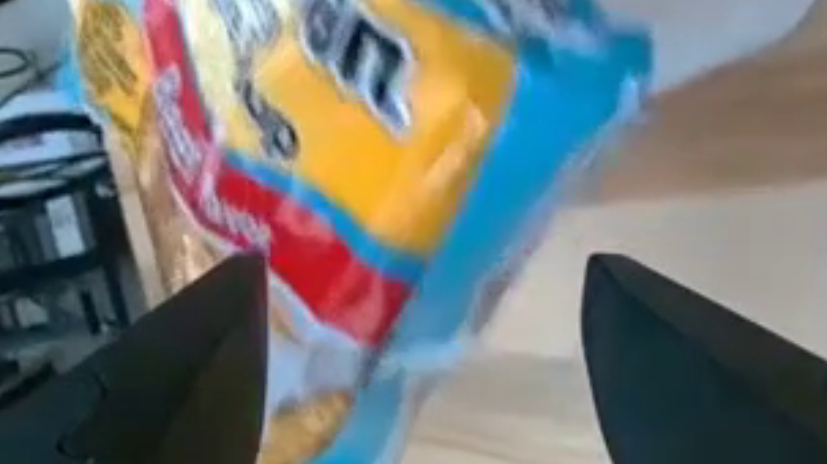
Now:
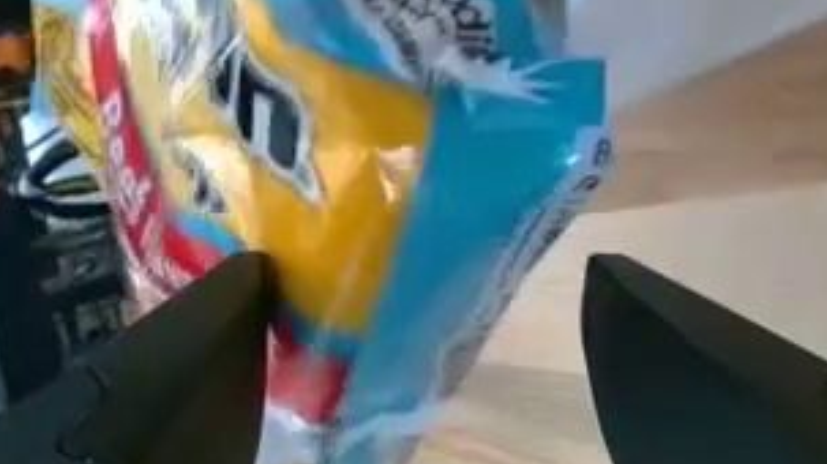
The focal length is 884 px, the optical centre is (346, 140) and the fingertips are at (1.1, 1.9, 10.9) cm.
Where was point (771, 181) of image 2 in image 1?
[695, 188]
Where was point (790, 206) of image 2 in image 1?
[714, 209]
